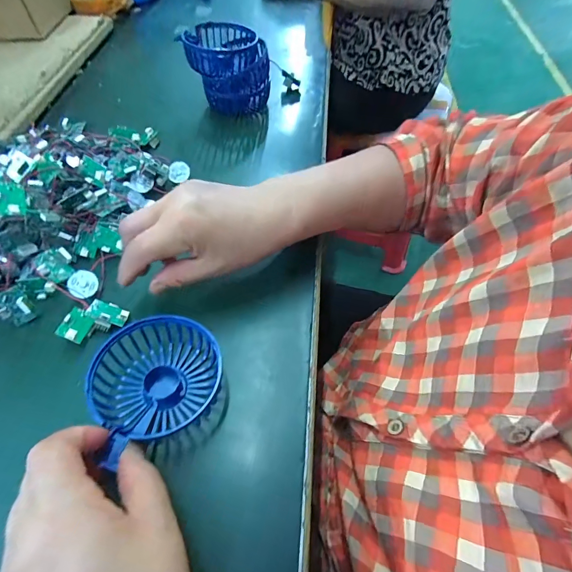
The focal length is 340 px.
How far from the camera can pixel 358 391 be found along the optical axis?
1.042 feet

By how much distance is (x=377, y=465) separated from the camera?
27.0 cm

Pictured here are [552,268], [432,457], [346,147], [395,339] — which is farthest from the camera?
[346,147]

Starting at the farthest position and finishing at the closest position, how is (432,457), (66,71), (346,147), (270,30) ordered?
(346,147) → (270,30) → (66,71) → (432,457)

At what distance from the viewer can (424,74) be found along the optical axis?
752 mm

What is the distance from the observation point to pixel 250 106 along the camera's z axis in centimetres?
45.2

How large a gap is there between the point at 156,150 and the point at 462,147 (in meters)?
0.33

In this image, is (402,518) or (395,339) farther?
(395,339)

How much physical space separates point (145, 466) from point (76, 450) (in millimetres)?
40

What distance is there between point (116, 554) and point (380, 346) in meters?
0.27

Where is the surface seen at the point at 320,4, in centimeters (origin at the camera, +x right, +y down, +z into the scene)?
(6.0, -50.7, 65.0)

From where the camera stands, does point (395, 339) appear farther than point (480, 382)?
Yes

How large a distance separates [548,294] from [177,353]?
251 millimetres

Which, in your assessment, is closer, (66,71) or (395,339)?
(395,339)

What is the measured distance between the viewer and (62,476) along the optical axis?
0.15 meters

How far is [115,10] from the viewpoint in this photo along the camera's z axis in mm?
588

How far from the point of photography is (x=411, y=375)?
0.959ft

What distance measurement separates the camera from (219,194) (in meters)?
0.26

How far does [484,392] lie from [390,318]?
0.432 feet

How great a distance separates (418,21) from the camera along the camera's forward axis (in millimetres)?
684

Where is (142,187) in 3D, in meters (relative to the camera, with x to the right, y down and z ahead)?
(-0.154, -0.104, 0.364)

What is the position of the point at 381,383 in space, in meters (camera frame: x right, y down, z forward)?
(0.085, 0.088, 0.310)

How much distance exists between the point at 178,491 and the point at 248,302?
157 mm
